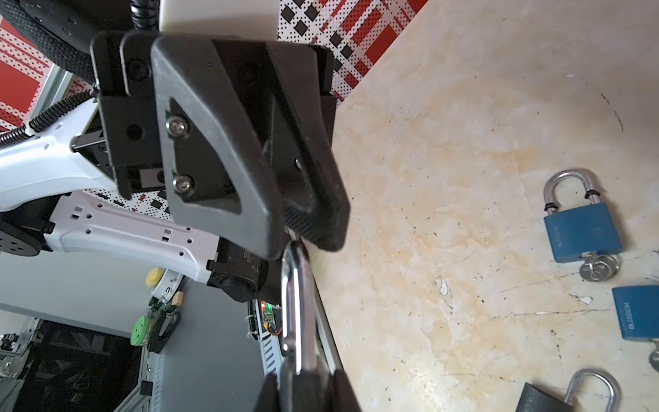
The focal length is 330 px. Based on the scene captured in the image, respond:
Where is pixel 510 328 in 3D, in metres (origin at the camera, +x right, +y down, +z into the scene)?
(0.160, 0.103, 0.314)

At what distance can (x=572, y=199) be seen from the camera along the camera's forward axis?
32.4 centimetres

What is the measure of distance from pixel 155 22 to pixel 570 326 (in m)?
0.348

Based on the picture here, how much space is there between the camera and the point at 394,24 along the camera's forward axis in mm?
675

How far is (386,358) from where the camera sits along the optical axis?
38.0cm

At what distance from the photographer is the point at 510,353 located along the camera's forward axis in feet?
1.002

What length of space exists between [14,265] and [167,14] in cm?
92.5

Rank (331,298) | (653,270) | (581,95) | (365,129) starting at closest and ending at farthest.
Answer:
(653,270), (581,95), (331,298), (365,129)

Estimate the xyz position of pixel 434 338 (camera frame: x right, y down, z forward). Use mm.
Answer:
(106, 128, 354)

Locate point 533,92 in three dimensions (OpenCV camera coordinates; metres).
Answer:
(0.225, -0.119, 0.394)

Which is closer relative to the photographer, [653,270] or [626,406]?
[626,406]

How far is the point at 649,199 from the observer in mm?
287

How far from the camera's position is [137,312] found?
0.910 m

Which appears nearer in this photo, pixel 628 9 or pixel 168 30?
pixel 168 30

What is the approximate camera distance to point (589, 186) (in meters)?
0.314

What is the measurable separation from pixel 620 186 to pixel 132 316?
1.068m

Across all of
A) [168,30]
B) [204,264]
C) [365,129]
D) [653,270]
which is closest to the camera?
[168,30]

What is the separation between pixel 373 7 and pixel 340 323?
54.4 centimetres

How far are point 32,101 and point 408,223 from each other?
661mm

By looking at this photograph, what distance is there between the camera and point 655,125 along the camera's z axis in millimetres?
306

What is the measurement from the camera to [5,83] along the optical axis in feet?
1.667

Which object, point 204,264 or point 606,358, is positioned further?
point 204,264
